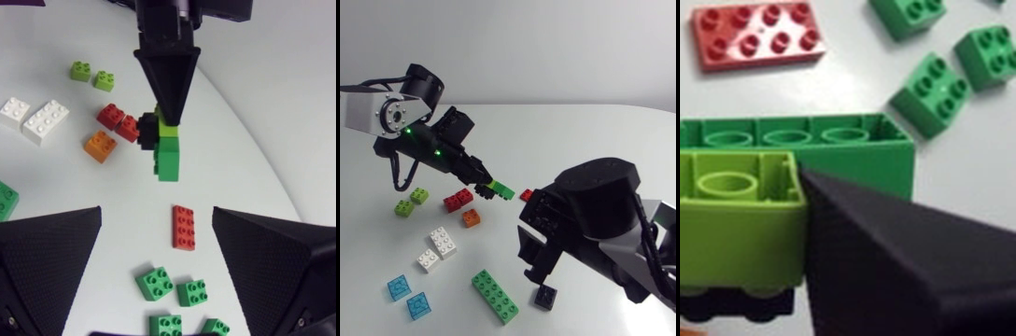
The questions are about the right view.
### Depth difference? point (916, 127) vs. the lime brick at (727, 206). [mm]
180 mm

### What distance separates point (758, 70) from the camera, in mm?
253 mm

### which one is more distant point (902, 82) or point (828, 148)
Point (902, 82)

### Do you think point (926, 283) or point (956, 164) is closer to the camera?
Point (926, 283)

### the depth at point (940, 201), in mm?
275 mm

